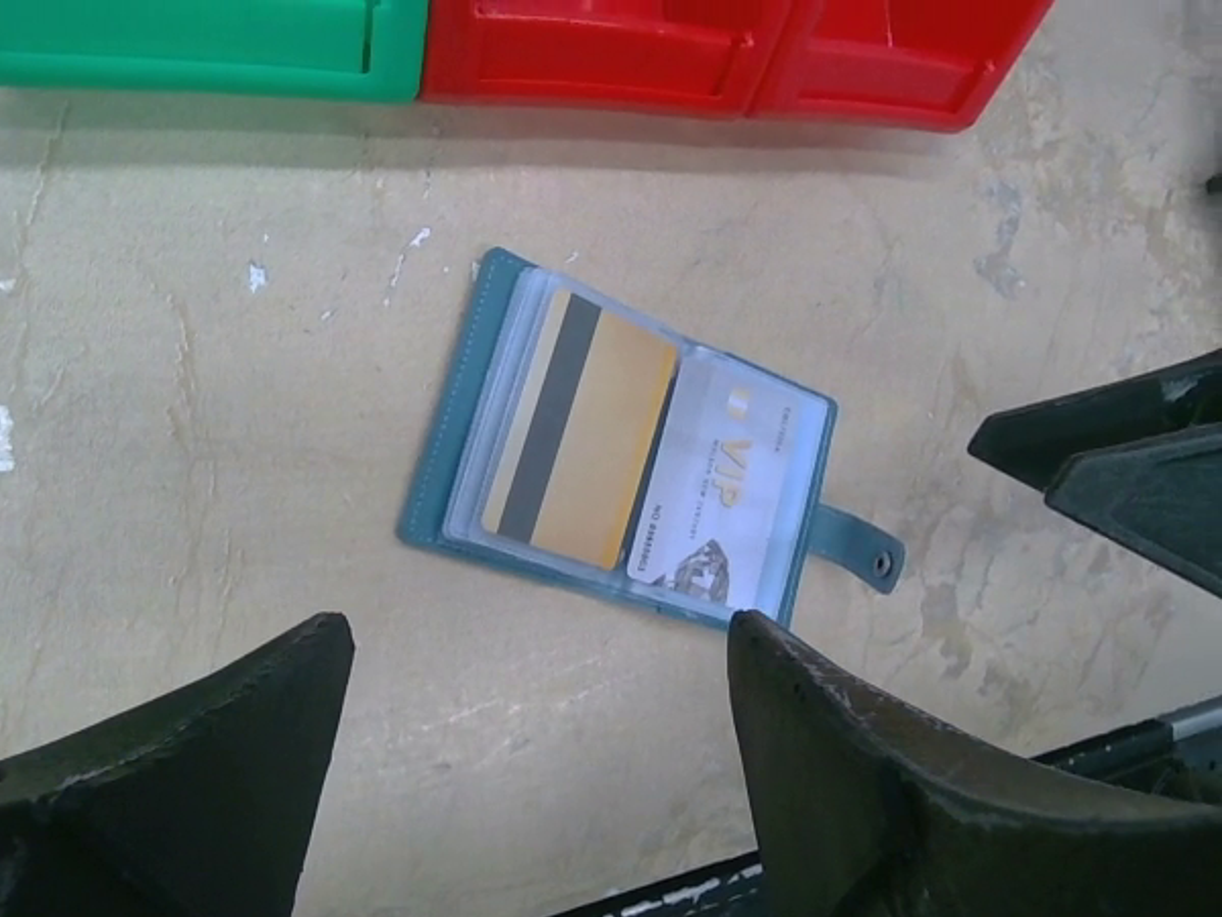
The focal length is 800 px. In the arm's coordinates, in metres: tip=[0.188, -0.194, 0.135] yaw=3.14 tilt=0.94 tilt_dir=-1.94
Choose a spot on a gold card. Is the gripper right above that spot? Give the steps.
Gold card: at (591, 406)
Where the gripper would land: (386, 581)
Gap right in the image ~ 0.067 m
Gap up in the image ~ 0.059 m
Image right, in the arm's axes = (cos(yaw), sin(yaw)) = (cos(3.14), sin(3.14)) = (-1.000, 0.002)
Image up, in the arm's axes = (-sin(yaw), cos(yaw)) = (-0.002, -1.000)
Move = gap right * image right + gap up * image up = 0.067 * (-1.000, 0.002) + 0.059 * (-0.002, -1.000) = (-0.067, -0.059) m
Goal = tip + move = (0.188, -0.194) + (-0.067, -0.059) = (0.121, -0.253) m
Distance to move = sqrt((-0.067)**2 + (-0.059)**2) = 0.089 m
Lined up (within 0.02 m)? 0.089 >= 0.02, so no
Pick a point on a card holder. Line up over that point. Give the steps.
Card holder: at (607, 457)
Where the gripper would land: (386, 581)
Gap right in the image ~ 0.074 m
Gap up in the image ~ 0.042 m
Image right, in the arm's axes = (cos(yaw), sin(yaw)) = (cos(3.14), sin(3.14)) = (-1.000, 0.002)
Image up, in the arm's axes = (-sin(yaw), cos(yaw)) = (-0.002, -1.000)
Move = gap right * image right + gap up * image up = 0.074 * (-1.000, 0.002) + 0.042 * (-0.002, -1.000) = (-0.074, -0.042) m
Goal = tip + move = (0.188, -0.194) + (-0.074, -0.042) = (0.114, -0.236) m
Distance to move = sqrt((-0.074)**2 + (-0.042)**2) = 0.085 m
Lined up to begin with (within 0.02 m)? 0.085 >= 0.02, so no
